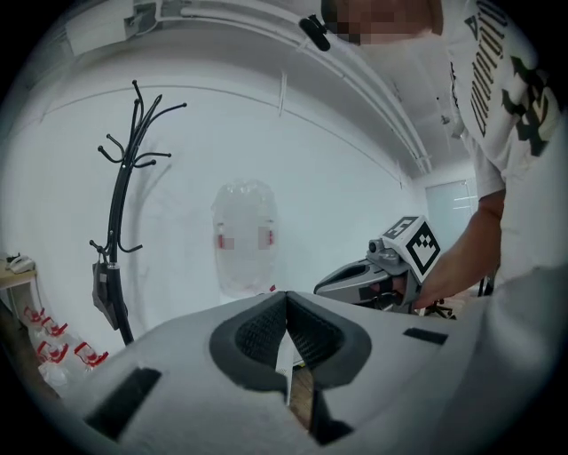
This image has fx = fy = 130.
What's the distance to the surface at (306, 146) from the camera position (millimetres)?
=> 1011 mm.
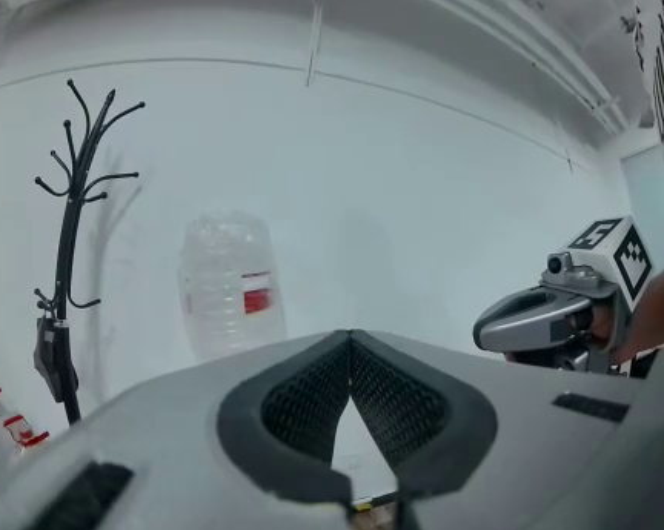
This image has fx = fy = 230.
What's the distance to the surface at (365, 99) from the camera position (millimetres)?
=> 973 mm.
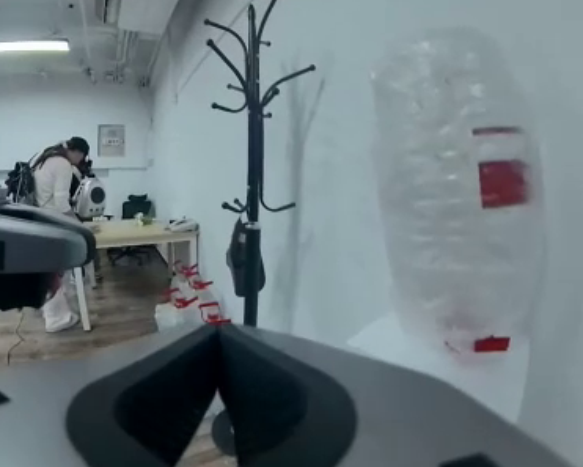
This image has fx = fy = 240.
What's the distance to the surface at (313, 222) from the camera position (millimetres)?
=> 914 mm.
